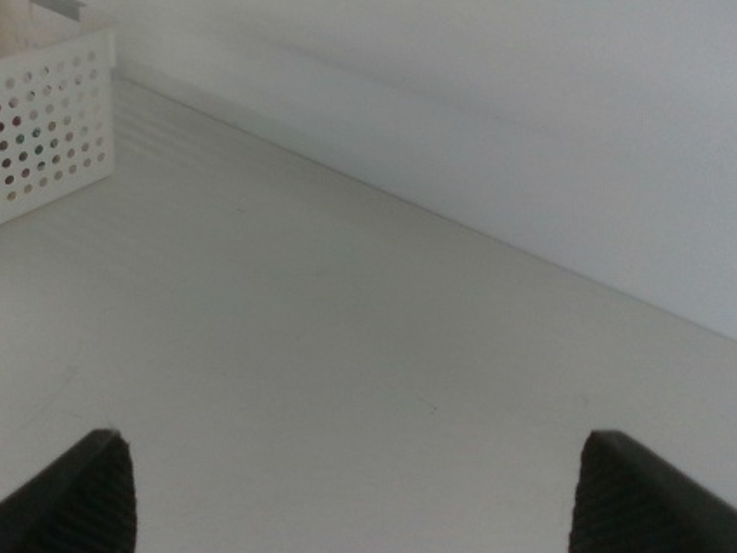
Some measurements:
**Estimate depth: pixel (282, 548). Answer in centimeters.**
42.9 cm

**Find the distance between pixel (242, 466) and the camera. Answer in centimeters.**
47.1 cm

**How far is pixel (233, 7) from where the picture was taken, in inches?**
29.3 in

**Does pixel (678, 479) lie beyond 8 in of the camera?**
no

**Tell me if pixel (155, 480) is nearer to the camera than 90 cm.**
yes

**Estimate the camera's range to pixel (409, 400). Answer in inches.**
20.9 in

